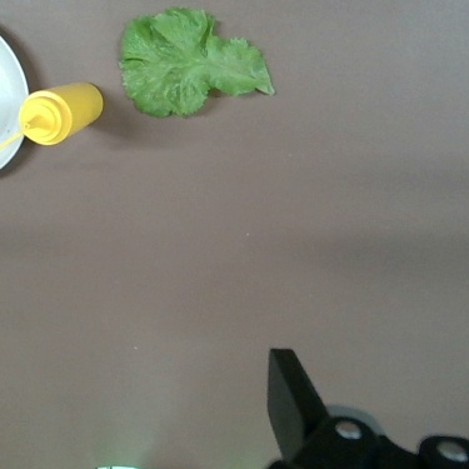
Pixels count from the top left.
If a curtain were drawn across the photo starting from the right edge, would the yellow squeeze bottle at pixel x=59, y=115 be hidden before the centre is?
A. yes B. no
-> B. no
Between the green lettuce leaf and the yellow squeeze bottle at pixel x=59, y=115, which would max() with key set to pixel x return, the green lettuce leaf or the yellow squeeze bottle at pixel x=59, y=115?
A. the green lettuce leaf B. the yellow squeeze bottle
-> A. the green lettuce leaf
